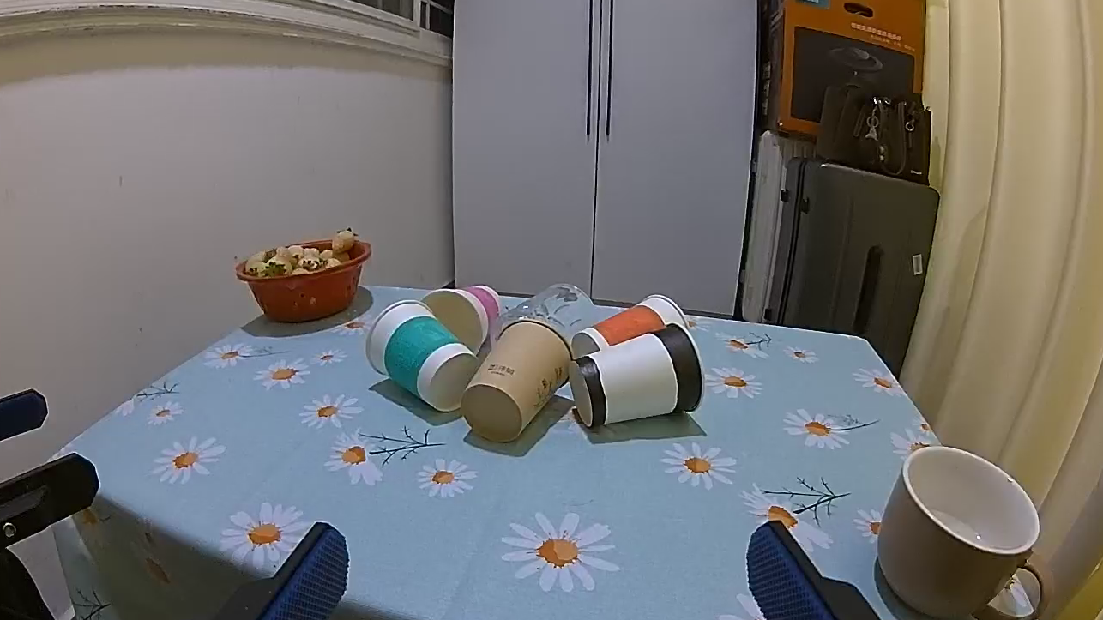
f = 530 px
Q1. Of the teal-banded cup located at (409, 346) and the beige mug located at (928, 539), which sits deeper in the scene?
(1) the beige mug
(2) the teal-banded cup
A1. (2) the teal-banded cup

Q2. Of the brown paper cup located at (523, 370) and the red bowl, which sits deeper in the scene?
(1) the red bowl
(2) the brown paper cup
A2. (1) the red bowl

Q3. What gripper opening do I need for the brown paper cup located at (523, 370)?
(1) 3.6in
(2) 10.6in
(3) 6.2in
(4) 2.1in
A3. (4) 2.1in

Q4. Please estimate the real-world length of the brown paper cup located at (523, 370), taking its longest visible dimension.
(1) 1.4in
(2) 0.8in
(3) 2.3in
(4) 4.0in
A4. (4) 4.0in

